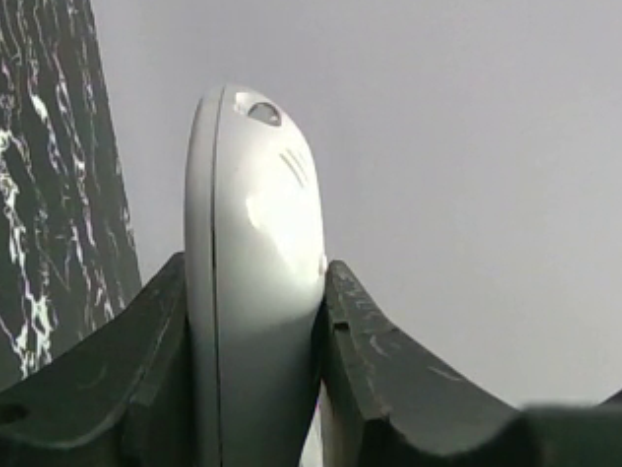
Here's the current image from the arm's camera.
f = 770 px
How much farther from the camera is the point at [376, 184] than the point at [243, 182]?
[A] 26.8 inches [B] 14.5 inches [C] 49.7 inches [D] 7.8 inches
[A] 26.8 inches
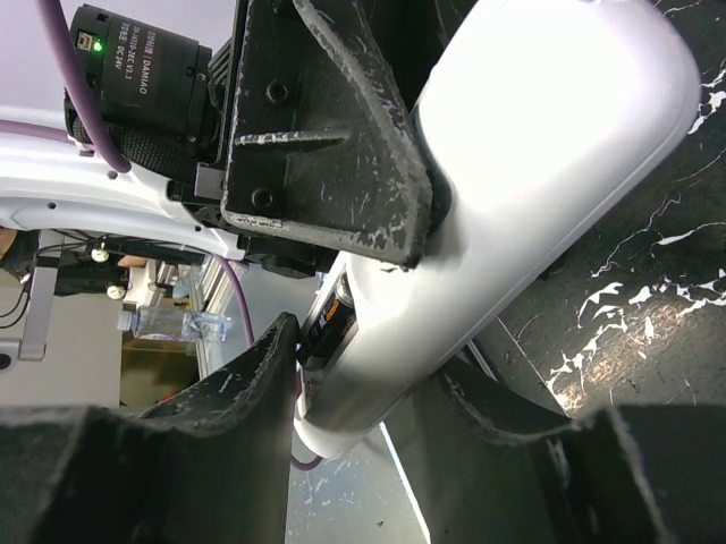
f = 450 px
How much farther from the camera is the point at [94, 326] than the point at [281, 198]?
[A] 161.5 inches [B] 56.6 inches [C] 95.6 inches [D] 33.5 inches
[C] 95.6 inches
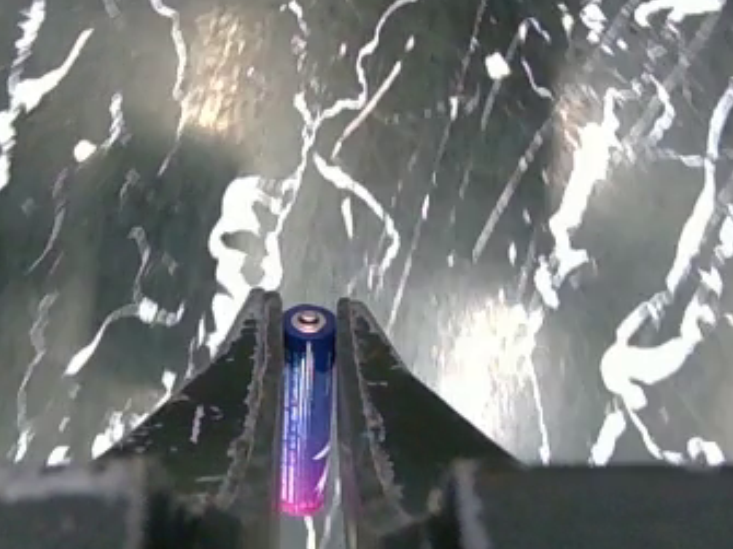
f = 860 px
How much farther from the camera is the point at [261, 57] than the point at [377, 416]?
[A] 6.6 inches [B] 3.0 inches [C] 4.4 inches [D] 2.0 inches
[A] 6.6 inches
